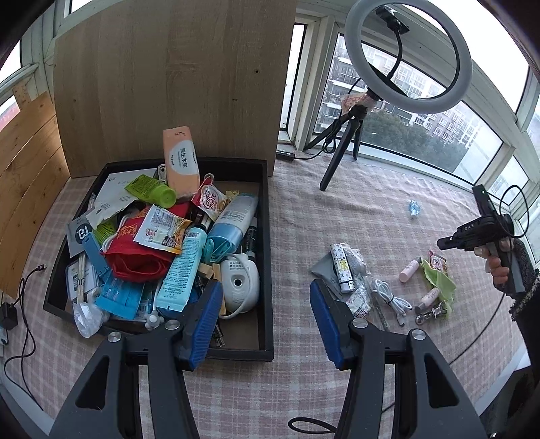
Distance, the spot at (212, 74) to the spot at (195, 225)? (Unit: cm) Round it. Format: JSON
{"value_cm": 25}
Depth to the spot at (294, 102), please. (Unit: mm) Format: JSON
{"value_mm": 414}
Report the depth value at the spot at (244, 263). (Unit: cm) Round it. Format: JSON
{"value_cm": 24}
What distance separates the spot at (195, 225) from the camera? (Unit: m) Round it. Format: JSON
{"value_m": 0.26}
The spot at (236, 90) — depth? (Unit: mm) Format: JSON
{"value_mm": 294}
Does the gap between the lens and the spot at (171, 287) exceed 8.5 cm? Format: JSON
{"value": true}
